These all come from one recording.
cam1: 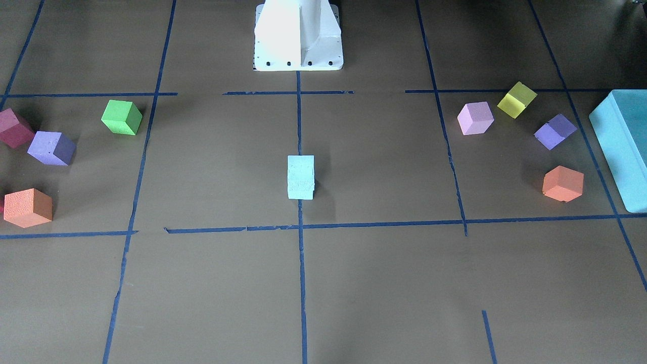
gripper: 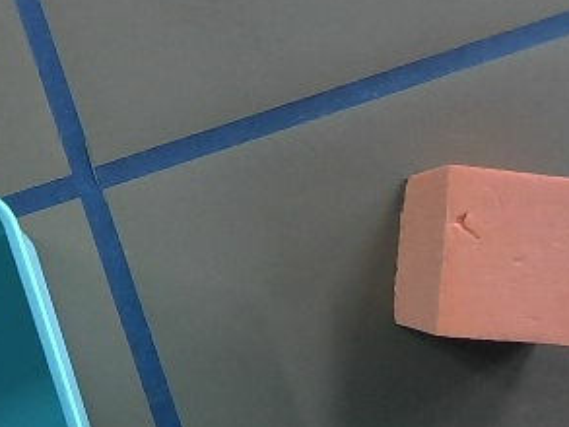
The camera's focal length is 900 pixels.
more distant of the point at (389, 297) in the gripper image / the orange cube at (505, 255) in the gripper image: point at (389, 297) in the gripper image
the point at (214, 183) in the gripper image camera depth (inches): 14.7
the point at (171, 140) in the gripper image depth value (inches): 14.6
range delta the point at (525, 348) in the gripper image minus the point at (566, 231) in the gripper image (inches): 2.2
